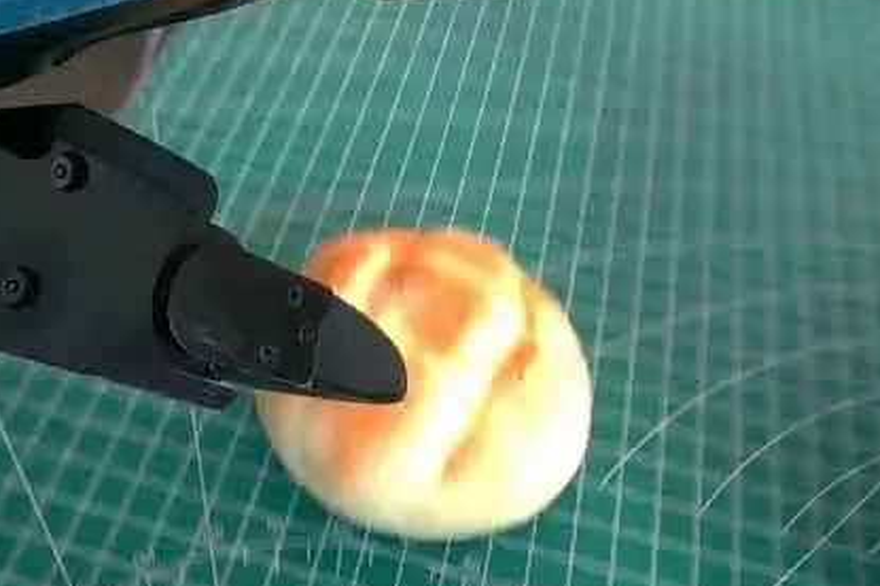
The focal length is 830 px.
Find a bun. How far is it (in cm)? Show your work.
Location: (437, 383)
Edge pixels: (378, 531), (490, 239)
Span in the image = √((490 - 378)² + (531 - 239)²) = 313 px
True span ≈ 7.0 cm
Distance = focal length × true span / span in the image = 830 × 7.0 / 313 = 18.6 cm
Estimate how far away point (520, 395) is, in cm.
17.7
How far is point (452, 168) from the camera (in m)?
0.264
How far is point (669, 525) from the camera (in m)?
0.199
